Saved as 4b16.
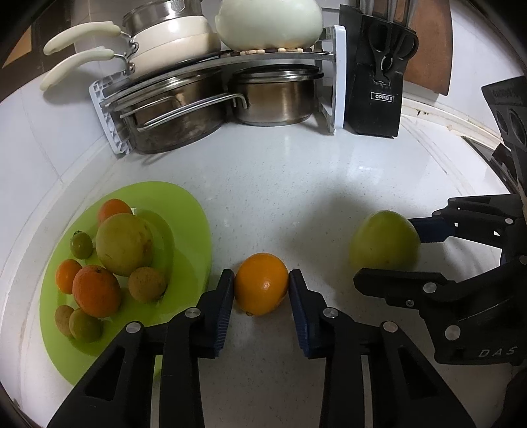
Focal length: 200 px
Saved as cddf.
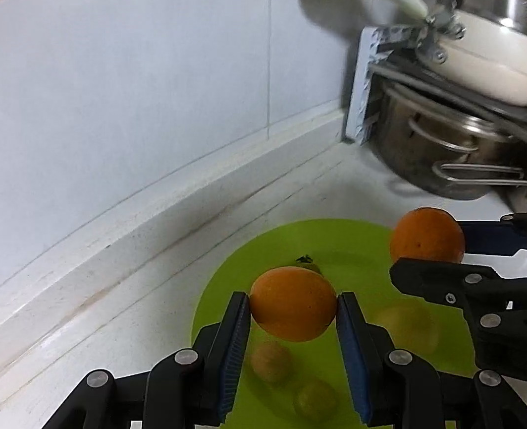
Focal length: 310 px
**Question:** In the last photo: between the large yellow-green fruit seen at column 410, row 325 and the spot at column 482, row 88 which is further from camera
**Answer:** The spot at column 482, row 88

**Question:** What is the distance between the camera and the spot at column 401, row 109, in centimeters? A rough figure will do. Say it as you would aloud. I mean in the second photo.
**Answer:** Thirty centimetres

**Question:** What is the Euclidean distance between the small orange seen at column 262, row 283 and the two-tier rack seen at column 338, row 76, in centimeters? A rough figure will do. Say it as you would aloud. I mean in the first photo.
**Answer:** Twenty-five centimetres

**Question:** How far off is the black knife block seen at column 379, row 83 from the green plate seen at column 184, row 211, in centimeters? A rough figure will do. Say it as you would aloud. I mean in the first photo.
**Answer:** Thirty-two centimetres

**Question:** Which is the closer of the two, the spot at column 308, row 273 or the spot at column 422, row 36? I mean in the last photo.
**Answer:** The spot at column 308, row 273

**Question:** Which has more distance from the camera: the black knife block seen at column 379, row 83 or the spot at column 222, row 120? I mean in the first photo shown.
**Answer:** The spot at column 222, row 120

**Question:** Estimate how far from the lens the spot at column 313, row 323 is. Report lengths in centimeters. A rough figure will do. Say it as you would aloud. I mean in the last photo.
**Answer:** Eleven centimetres

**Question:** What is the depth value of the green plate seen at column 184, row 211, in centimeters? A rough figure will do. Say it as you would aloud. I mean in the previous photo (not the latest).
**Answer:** Seventeen centimetres

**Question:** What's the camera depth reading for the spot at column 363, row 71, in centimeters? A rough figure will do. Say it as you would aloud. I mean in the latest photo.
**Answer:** Thirty-two centimetres

